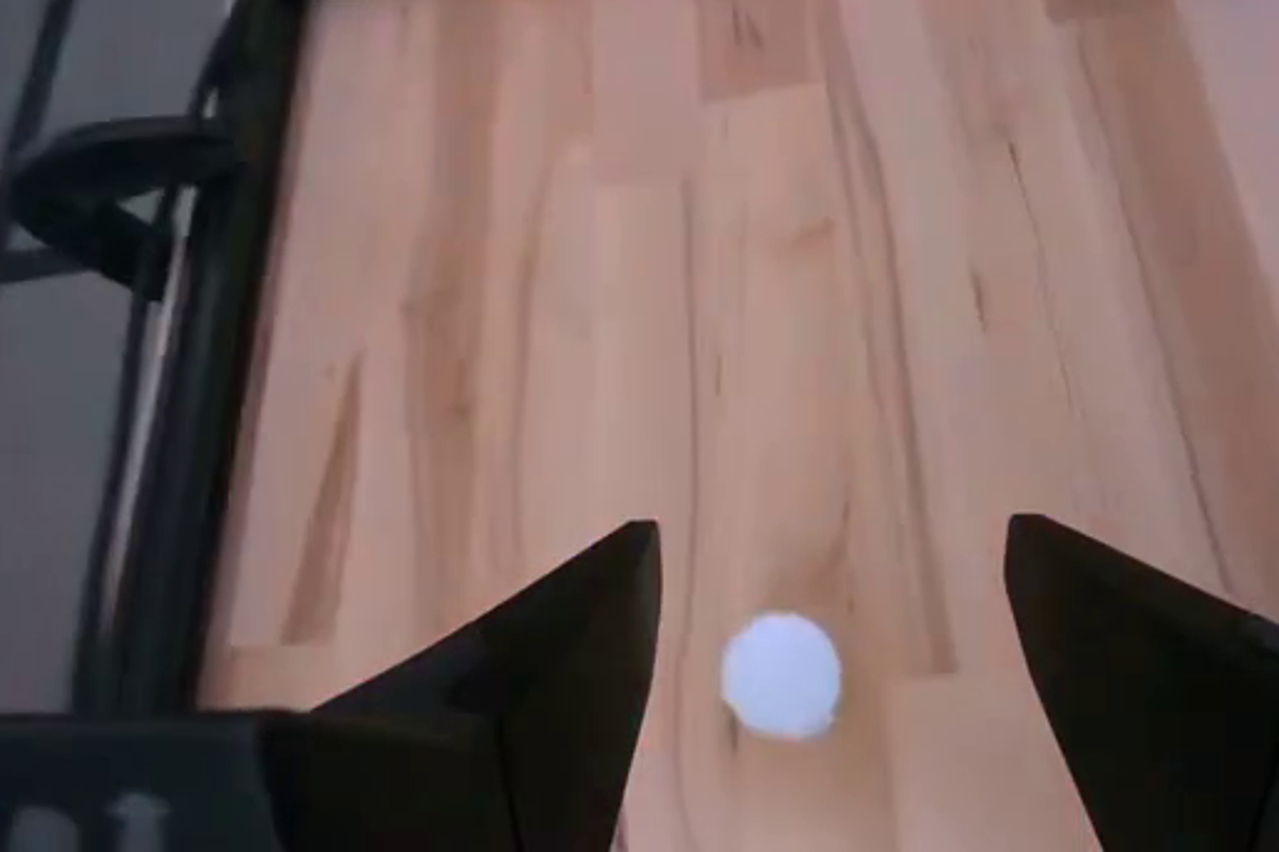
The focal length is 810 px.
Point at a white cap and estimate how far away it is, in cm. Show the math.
Location: (783, 664)
Opposite edges: (782, 614), (782, 738)
Apparent span = 738 - 614 = 124 px
True span ~ 2.7 cm
Depth = focal length * true span / apparent span = 810 * 2.7 / 124 = 17.6 cm
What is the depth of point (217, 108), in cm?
33.0
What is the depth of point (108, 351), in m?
0.33
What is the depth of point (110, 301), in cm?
33.8
